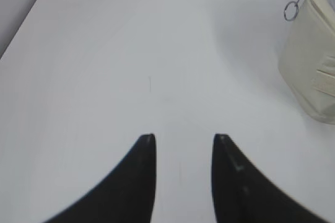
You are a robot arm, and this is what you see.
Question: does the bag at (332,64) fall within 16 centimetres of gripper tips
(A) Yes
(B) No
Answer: (B) No

